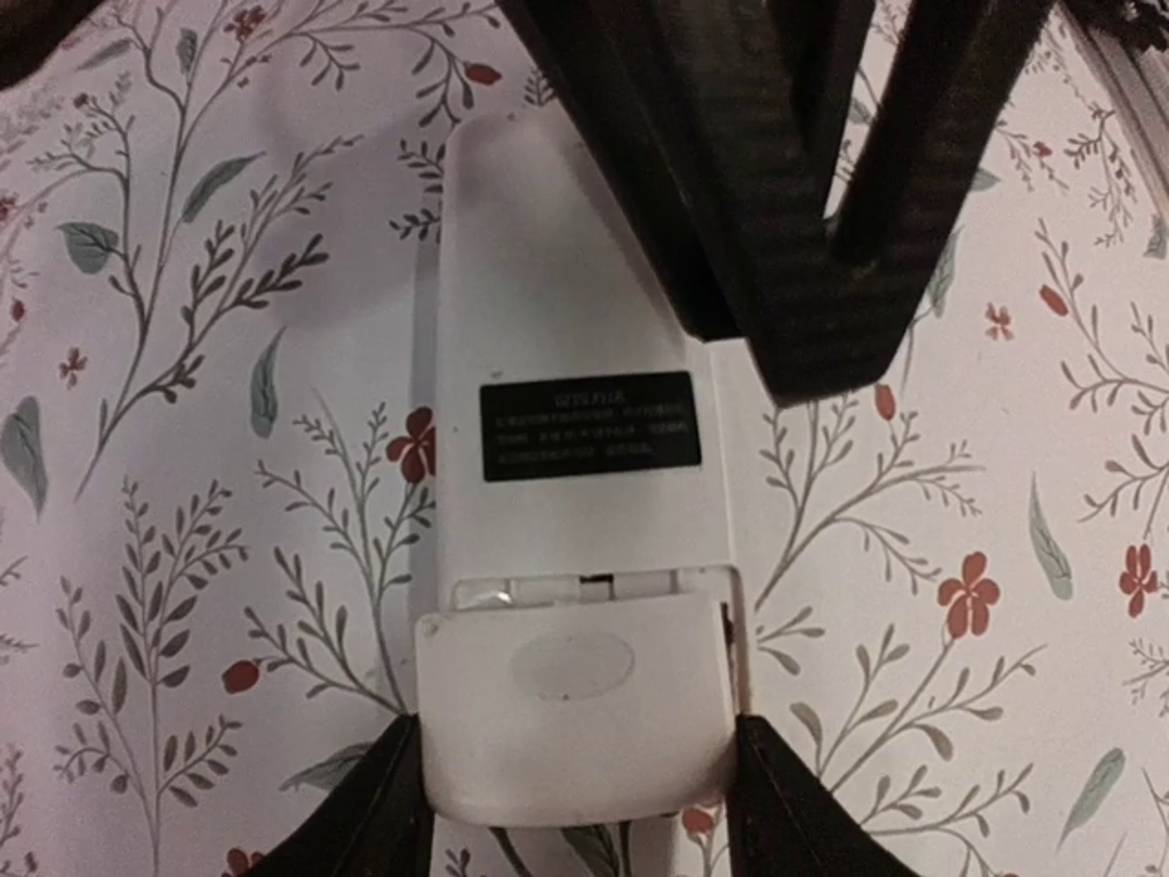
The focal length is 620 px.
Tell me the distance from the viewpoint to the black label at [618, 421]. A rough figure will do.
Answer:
Estimated at 0.11 meters.
